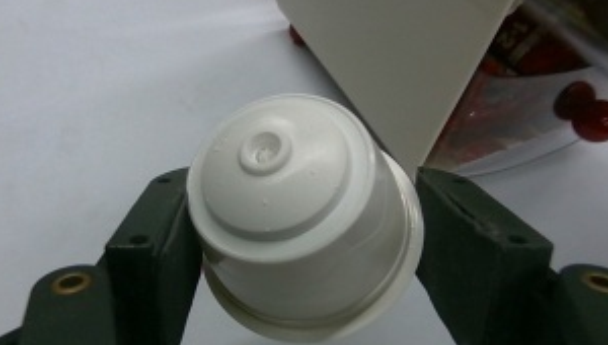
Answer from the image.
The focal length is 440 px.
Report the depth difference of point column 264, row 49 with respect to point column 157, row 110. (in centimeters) 4.6
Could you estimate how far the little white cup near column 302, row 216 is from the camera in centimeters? 7.4
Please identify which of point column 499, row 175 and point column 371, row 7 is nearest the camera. point column 371, row 7
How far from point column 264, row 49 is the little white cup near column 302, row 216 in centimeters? 22.6
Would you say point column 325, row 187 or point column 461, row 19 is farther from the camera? point column 461, row 19
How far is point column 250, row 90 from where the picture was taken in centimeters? 25.5
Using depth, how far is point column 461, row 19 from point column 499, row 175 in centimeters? 11.2
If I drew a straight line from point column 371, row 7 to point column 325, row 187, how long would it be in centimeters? 14.0
